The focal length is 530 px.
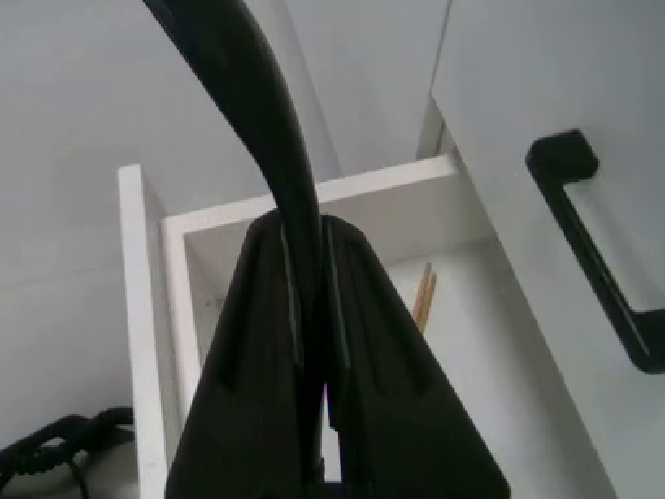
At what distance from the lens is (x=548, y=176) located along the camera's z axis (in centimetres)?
24.2

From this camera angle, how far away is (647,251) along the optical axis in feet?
0.696

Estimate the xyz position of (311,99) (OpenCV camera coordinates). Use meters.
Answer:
(-0.045, -0.307, 1.091)

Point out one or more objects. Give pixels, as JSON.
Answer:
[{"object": "black utensil", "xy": [233, 86]}, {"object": "open drawer", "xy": [233, 233]}]

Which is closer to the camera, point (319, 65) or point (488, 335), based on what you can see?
point (488, 335)

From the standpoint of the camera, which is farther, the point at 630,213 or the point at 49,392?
the point at 49,392

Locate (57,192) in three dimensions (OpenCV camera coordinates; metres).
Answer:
(-0.565, -0.118, 1.032)

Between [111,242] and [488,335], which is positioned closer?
[488,335]

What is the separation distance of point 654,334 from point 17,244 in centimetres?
107.6

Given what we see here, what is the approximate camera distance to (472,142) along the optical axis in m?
0.344

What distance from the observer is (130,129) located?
108.7 cm

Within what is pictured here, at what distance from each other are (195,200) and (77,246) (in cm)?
24.6

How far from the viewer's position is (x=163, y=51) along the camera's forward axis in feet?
3.905

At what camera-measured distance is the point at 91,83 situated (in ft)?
3.824

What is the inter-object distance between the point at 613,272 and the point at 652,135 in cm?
6.1

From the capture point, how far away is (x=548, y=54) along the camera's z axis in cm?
24.4

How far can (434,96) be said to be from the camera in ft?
1.272
